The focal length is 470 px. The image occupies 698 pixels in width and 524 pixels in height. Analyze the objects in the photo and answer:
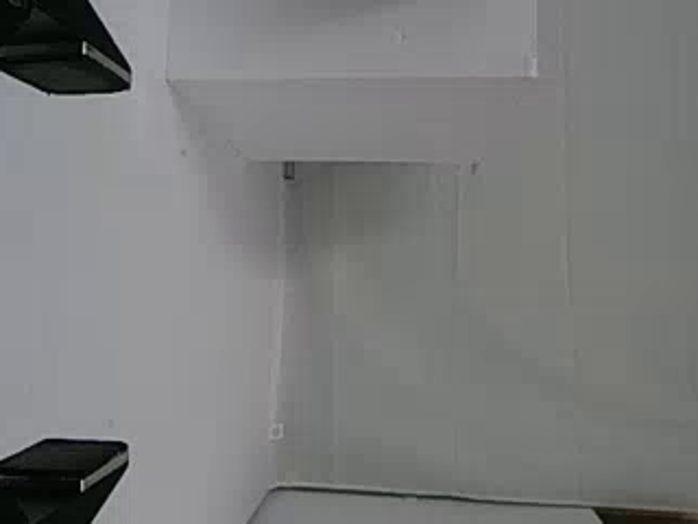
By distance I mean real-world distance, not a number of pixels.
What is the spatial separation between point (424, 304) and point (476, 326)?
12.0cm

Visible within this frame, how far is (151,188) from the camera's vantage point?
50.0 cm

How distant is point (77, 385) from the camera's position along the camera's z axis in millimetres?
391

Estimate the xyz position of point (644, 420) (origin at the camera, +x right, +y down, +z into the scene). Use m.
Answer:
(0.614, 0.329, 0.954)

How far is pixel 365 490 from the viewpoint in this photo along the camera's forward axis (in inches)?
38.75

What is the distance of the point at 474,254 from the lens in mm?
1015

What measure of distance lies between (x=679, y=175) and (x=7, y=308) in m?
1.21

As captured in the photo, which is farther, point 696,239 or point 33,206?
point 696,239

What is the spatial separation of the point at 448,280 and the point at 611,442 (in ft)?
1.55

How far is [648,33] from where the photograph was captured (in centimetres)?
106.8

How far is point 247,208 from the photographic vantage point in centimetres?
81.1

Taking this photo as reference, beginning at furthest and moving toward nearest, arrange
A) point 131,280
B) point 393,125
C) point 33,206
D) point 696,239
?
point 696,239
point 393,125
point 131,280
point 33,206

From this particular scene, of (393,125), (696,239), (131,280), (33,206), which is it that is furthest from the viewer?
(696,239)

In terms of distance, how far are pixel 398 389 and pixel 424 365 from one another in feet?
0.25

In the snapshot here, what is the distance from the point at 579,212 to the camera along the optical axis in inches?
39.86

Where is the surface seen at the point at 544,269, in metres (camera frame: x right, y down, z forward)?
(0.419, 0.017, 1.001)

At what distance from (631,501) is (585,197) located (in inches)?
25.08

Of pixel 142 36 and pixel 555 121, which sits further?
pixel 555 121

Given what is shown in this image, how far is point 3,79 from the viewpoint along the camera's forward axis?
1.025ft

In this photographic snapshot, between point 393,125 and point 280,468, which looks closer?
point 393,125

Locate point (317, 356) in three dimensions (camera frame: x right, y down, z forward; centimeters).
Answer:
(-6.7, 20.5, 101.8)

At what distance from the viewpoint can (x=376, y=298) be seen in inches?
40.18

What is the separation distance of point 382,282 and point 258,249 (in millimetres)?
292
